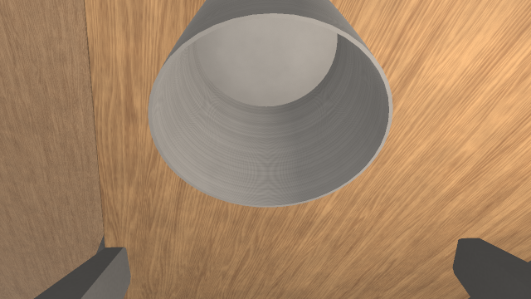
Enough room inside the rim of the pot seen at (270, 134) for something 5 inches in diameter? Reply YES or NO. YES
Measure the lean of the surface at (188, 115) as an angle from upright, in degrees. 5°
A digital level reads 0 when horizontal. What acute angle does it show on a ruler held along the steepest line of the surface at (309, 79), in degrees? 0°
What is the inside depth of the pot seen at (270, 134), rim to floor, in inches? 6 inches
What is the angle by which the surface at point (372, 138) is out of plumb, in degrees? 3°
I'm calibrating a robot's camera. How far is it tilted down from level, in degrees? 47°
